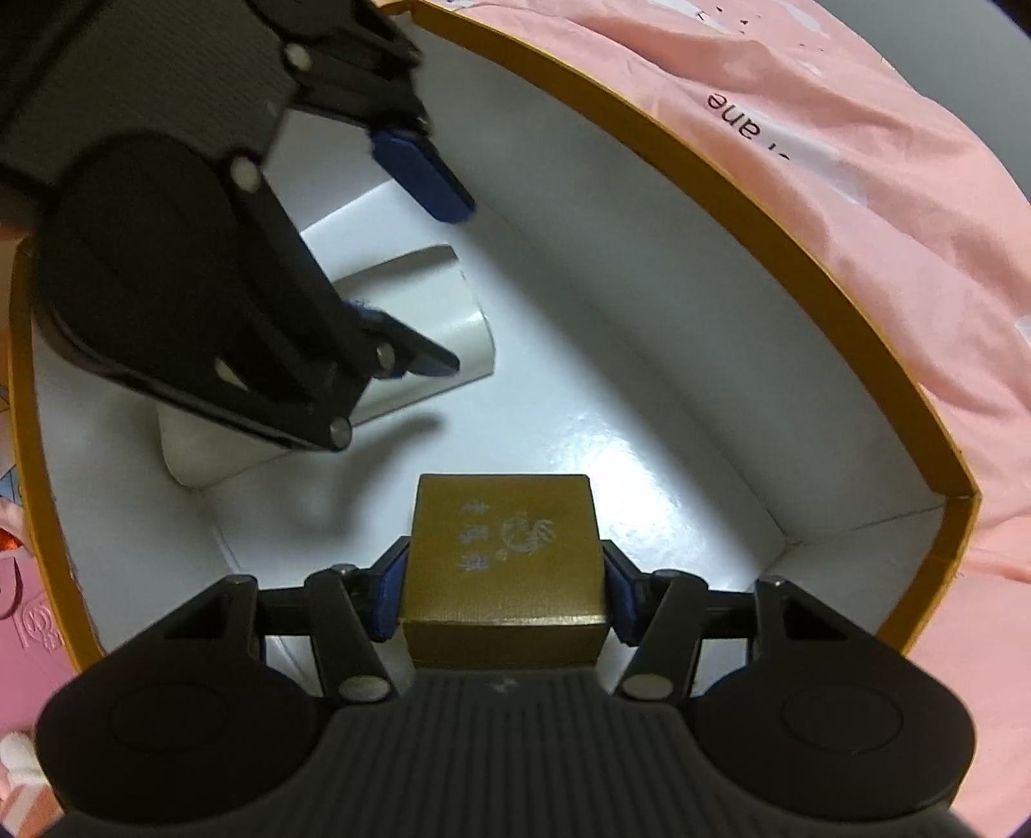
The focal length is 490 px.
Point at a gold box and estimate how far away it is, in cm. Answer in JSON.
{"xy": [506, 568], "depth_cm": 12.2}
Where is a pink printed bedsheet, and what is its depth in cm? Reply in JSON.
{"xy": [886, 187], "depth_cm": 24.4}
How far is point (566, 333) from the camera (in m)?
0.219
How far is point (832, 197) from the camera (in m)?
0.226
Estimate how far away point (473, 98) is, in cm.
17.2
